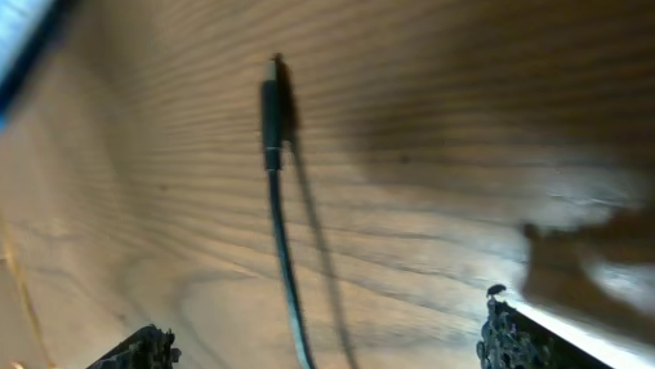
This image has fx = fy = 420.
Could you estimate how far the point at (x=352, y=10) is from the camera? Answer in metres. 0.115 metres.
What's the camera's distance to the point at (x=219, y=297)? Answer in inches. 8.3 inches.
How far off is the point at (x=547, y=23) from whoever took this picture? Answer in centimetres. 8.6 centimetres.
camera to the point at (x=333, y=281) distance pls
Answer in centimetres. 14.9 centimetres.
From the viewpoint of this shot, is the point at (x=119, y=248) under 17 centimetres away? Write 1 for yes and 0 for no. 0
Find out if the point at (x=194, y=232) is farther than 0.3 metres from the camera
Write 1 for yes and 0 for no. 0
